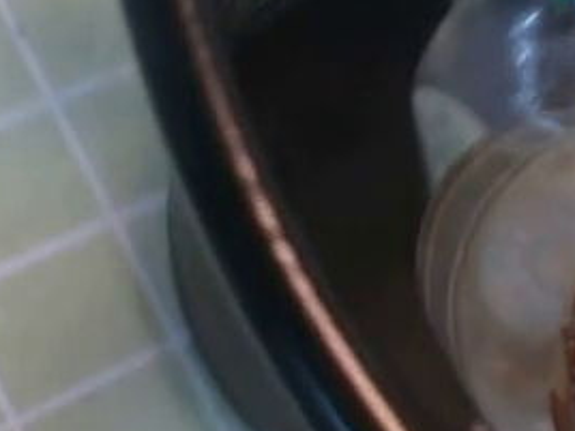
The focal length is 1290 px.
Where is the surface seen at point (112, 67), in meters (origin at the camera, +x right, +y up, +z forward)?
(-0.053, 0.045, 0.399)

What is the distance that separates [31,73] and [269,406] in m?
0.12

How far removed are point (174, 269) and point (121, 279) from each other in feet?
0.05

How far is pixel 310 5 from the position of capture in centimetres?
39.7

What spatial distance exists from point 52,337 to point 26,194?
43mm

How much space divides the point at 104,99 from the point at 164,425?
0.324ft

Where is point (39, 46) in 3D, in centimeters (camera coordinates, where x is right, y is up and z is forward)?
(-7.4, 5.1, 39.8)

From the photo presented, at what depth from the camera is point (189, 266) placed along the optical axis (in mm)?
370

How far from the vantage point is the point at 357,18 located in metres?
0.40

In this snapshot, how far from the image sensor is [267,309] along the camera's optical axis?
0.12 meters

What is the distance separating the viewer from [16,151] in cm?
39.0

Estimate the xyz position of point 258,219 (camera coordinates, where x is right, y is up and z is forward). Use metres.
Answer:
(-0.003, 0.000, 0.122)

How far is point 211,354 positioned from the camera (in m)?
0.37

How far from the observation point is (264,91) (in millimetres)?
389

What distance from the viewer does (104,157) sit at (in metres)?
0.39

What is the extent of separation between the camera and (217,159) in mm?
124
